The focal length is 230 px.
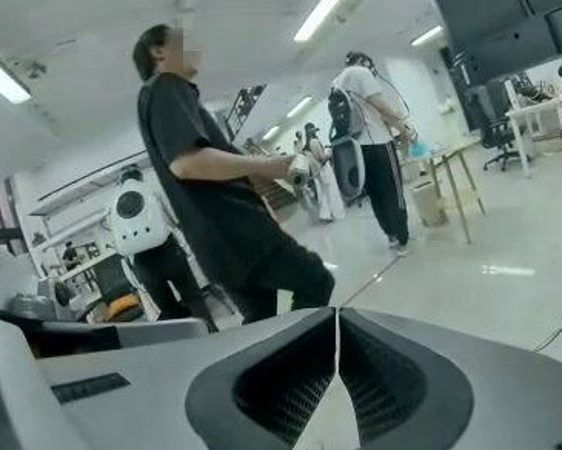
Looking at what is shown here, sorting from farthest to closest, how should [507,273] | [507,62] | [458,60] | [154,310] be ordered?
1. [154,310]
2. [507,273]
3. [458,60]
4. [507,62]

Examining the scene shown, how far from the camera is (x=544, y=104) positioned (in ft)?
3.560

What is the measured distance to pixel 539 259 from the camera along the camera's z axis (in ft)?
2.627

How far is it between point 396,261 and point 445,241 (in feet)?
1.418

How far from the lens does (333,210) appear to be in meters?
3.770

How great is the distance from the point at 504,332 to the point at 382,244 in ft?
4.729

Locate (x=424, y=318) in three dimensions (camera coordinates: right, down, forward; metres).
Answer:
(0.711, 0.513, 1.036)

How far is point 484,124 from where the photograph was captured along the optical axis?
2.284 m

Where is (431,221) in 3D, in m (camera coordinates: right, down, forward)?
(1.379, -0.003, 1.860)

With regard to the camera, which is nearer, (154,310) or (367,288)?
(367,288)

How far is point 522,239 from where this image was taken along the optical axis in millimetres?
1005

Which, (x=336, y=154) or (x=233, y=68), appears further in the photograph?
(x=233, y=68)

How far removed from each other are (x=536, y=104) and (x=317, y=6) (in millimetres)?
2456

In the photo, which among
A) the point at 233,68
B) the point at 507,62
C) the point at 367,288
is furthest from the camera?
the point at 233,68

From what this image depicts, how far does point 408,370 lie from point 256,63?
13.549 ft

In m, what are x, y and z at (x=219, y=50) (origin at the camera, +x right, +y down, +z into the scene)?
(-0.913, -2.194, 2.572)

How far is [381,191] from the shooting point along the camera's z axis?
167.9 centimetres

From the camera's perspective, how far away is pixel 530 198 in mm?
1285

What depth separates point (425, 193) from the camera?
1.800m

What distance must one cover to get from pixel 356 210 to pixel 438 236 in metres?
2.020

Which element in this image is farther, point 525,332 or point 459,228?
point 459,228

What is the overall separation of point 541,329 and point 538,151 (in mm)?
3063

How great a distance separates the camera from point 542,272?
0.734 meters
